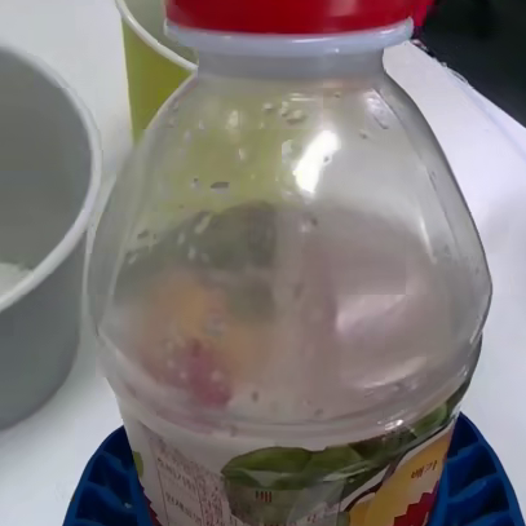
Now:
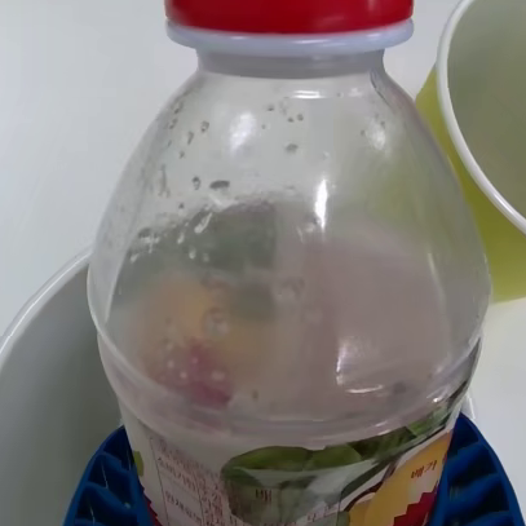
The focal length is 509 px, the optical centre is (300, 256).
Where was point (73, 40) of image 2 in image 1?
out of view
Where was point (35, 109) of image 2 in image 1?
out of view
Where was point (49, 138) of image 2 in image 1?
out of view
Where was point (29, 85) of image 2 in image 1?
out of view
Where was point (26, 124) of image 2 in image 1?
out of view
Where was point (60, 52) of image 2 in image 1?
out of view
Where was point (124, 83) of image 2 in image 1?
out of view
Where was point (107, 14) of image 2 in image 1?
out of view
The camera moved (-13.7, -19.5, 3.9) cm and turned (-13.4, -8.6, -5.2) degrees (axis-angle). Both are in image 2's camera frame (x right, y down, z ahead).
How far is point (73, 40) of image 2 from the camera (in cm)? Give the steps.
In image 1: out of view, so can't triangulate
Depth by eye ≈ 46.4 cm
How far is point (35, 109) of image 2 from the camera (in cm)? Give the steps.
In image 1: out of view, so can't triangulate
Depth by eye ≈ 43.7 cm
